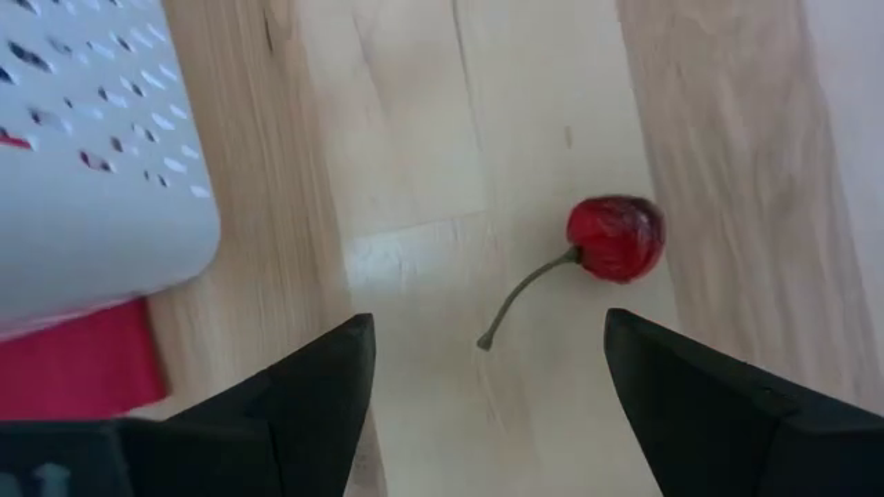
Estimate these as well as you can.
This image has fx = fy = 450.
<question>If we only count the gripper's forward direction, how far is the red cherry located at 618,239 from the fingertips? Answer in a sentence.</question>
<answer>For the fingertips to be even with the red cherry located at 618,239, the arm must advance 11 millimeters.</answer>
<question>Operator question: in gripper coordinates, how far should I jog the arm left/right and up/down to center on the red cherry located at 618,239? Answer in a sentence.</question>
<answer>The alignment correction needed for the red cherry located at 618,239 in gripper coordinates is 33 millimeters right and 20 millimeters up.</answer>
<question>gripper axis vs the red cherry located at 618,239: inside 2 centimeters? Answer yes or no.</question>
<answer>No</answer>
